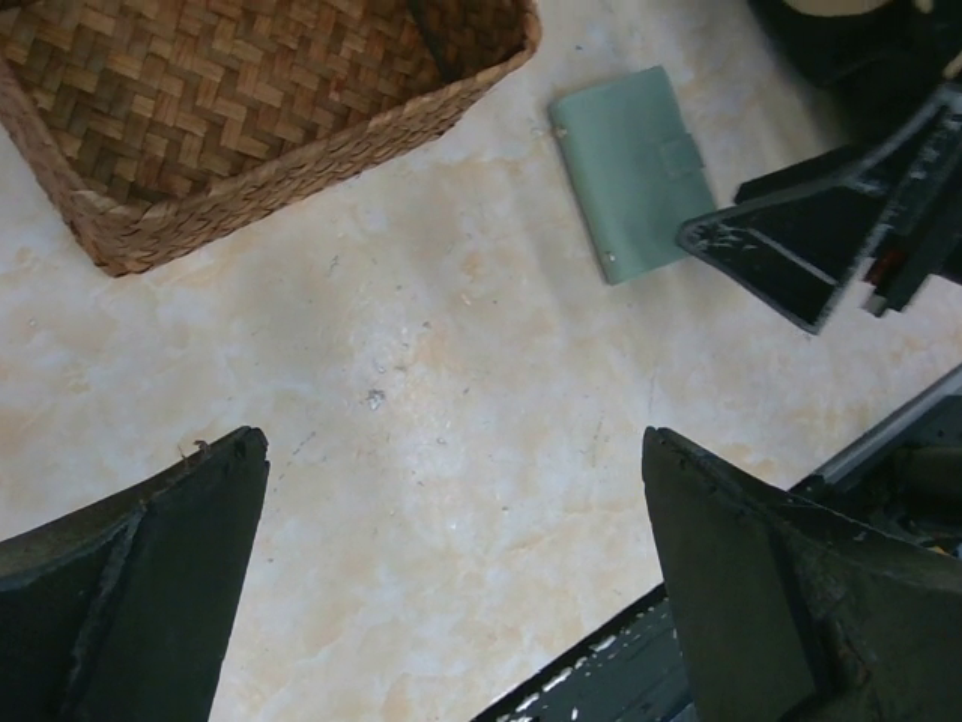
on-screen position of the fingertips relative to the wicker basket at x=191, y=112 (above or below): below
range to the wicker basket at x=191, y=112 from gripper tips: 21 centimeters
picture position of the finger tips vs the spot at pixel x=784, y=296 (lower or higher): lower
